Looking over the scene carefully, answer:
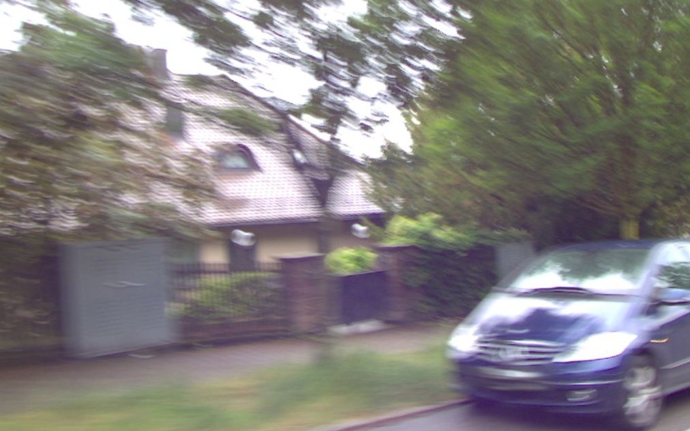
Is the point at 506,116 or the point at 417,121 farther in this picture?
the point at 417,121

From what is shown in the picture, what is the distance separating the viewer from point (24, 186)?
9.92 meters

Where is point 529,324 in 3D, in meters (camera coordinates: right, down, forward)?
(1.61, 0.92, 6.04)

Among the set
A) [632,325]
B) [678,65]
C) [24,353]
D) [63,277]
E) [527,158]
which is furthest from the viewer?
[527,158]

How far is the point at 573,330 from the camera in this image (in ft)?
19.0

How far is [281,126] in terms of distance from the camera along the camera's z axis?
7234 millimetres

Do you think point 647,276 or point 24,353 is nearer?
point 647,276

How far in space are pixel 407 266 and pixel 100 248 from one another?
19.4 ft

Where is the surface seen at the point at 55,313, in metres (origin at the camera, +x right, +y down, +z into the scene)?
(-3.79, 1.24, 8.67)

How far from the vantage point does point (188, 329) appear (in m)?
9.91

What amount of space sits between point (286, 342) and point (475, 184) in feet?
20.5

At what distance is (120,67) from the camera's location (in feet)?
21.8

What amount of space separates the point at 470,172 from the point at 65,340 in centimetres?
940

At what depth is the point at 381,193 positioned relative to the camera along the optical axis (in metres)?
19.3

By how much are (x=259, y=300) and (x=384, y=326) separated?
2.41 m

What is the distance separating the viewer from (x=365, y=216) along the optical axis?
18544mm

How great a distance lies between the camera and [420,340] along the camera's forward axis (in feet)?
32.1

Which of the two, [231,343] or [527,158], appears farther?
[527,158]

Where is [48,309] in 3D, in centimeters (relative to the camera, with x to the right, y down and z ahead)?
(-395, 122, 883)

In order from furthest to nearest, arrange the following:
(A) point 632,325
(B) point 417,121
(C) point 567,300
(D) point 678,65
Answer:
(B) point 417,121, (D) point 678,65, (C) point 567,300, (A) point 632,325

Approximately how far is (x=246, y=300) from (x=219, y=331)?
25.1 inches

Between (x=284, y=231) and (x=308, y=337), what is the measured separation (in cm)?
825

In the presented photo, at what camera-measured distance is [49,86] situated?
24.6 feet
